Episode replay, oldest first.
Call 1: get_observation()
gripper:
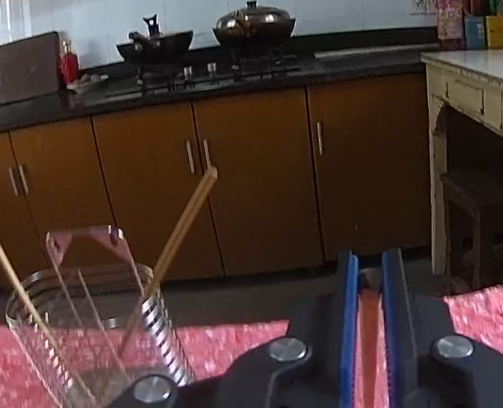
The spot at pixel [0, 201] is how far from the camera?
158 centimeters

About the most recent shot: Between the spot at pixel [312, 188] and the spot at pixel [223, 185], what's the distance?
30 centimeters

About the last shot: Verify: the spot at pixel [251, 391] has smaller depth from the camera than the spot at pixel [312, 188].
yes

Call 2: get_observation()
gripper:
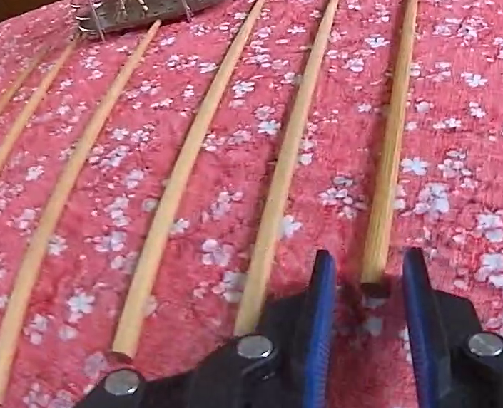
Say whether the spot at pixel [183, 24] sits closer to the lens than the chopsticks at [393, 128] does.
no

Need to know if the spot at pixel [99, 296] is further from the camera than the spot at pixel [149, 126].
no

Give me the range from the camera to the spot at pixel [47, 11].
43 centimeters

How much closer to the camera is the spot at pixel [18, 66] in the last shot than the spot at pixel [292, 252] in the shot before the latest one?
126 centimeters

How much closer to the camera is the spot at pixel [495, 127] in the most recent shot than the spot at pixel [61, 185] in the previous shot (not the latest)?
138 centimeters

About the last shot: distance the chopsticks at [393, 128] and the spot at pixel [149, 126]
12 centimeters

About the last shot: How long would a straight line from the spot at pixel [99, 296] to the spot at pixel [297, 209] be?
8 centimeters

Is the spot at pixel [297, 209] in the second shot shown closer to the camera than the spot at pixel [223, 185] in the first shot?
yes

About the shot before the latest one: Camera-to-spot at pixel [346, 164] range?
144 centimeters

